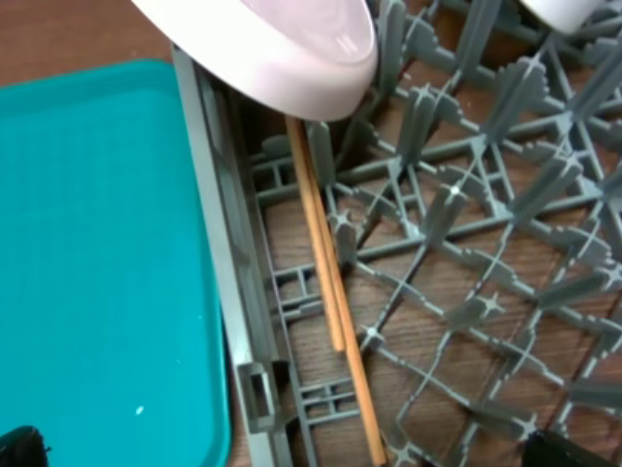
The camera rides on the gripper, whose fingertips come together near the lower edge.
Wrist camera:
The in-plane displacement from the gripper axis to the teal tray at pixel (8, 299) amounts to 19.3cm left and 8.9cm down.
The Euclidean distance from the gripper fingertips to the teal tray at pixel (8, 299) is 31.6cm.
